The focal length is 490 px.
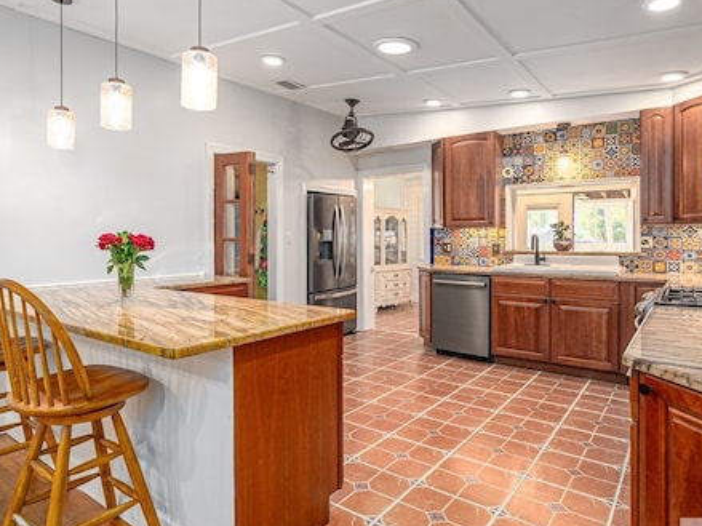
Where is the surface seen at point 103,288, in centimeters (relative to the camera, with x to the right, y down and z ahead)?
(-161, 16, 312)

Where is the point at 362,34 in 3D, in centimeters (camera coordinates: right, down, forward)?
(7, -153, 321)

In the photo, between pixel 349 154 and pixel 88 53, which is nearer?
pixel 88 53

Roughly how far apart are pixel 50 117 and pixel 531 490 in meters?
3.29

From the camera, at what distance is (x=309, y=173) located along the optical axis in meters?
5.20

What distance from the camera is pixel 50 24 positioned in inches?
121

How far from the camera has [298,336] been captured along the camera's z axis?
1880 mm

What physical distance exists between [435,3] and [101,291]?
2618 millimetres

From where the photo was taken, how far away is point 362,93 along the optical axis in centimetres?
461

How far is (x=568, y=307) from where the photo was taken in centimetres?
422

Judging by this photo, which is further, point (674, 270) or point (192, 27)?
point (674, 270)

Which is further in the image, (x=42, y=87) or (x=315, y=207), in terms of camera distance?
(x=315, y=207)

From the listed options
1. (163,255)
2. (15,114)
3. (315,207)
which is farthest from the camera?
(315,207)

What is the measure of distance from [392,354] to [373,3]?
3243mm

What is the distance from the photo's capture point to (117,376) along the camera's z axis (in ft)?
6.04

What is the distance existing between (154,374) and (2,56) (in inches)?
93.6

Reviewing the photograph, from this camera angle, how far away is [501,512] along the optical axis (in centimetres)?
219

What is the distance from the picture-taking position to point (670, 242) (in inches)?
170

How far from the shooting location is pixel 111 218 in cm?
346

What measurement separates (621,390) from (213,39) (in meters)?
4.01

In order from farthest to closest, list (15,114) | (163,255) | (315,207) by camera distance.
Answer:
(315,207), (163,255), (15,114)

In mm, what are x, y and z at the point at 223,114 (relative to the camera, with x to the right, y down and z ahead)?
(-1130, -1312, 4214)

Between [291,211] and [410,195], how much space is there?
4.34 metres
